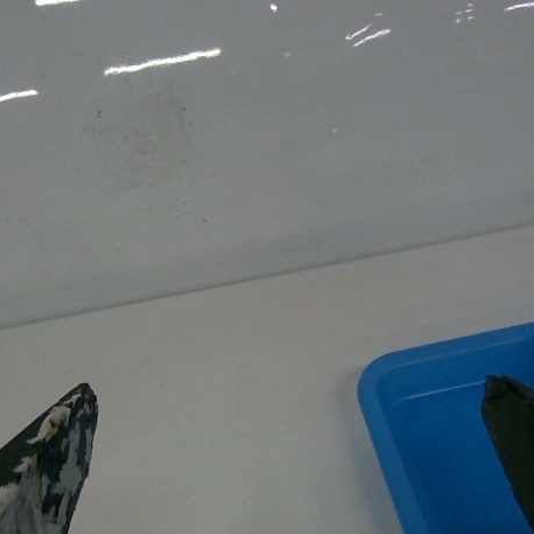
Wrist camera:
Q: how far is the shallow blue tray in front of gripper along the direction its pointing
Use m. Round it. Digits only.
A: 0.19
Q: How far is the shallow blue tray laterally from where the fingertips are, in m? Round it. Digits only. Count left as positive.
A: -0.12
